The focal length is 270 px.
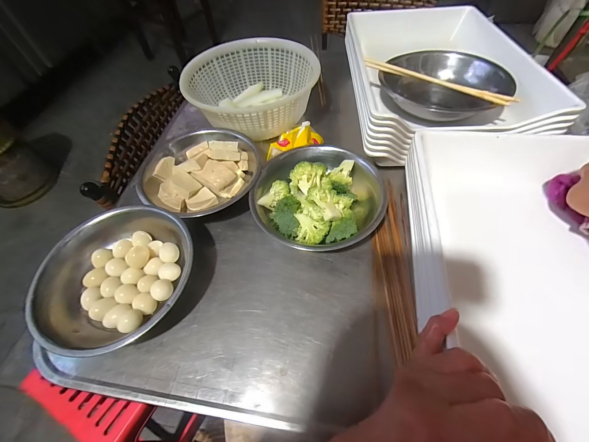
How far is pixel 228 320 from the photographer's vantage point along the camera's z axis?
32.5cm

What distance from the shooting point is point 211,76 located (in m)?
0.539

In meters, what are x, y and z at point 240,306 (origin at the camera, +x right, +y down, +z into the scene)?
(-0.067, 0.106, 0.334)

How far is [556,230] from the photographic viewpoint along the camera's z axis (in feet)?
1.040

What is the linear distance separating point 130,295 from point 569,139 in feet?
1.835

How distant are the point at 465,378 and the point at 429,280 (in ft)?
0.419

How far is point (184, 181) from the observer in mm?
421

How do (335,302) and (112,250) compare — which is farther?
(112,250)

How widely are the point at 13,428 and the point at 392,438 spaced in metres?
1.069

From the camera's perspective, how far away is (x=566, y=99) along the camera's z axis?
0.353 meters

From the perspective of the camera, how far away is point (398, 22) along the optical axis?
0.592 m

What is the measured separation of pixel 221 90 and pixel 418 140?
0.415m

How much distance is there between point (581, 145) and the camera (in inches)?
12.43

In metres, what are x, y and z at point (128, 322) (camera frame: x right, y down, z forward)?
(-0.185, 0.113, 0.301)

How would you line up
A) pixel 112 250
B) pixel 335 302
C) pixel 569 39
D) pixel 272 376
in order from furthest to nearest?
pixel 569 39 → pixel 112 250 → pixel 335 302 → pixel 272 376

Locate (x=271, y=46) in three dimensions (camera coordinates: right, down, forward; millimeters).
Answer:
(-46, -350, 543)

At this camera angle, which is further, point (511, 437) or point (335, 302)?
point (335, 302)

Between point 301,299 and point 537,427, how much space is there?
0.224m

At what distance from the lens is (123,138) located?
50.0cm

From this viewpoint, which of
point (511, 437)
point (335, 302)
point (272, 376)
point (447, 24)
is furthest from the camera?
point (447, 24)

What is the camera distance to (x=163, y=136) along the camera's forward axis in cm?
55.0

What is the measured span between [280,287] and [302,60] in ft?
1.424

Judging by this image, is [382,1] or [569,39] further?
[382,1]
